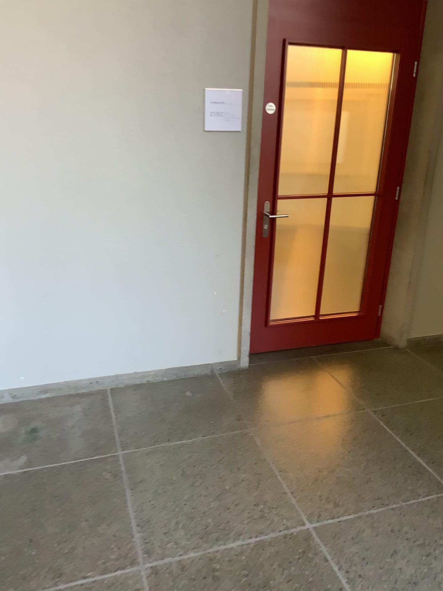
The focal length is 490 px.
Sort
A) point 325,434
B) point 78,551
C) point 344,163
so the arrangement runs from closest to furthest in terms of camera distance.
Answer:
point 78,551, point 325,434, point 344,163

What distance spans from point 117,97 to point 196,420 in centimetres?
174

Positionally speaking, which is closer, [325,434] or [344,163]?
[325,434]

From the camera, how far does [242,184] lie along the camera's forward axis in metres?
2.92

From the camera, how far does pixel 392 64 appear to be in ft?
9.94

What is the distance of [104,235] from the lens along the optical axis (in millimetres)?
2703

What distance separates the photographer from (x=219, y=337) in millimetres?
3152

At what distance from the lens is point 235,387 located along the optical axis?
9.90ft

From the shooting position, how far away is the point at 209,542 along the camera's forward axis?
1.92 m

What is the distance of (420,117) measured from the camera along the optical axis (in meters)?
3.14

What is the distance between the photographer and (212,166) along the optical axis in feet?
9.08

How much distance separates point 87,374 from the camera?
2.94m

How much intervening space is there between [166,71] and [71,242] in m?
1.02

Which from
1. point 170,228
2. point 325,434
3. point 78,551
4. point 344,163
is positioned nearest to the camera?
point 78,551

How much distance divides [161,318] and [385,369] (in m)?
1.53

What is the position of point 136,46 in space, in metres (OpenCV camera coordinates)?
(-0.42, -1.20, 2.43)

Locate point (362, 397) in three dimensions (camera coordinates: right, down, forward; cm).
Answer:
(85, 65, 294)

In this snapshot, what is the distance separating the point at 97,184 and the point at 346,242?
175cm

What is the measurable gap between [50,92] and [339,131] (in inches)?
67.3

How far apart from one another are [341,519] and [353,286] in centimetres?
184

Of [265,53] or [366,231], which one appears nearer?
[265,53]

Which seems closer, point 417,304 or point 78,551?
point 78,551

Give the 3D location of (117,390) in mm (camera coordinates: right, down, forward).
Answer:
(-617, 607, 2943)
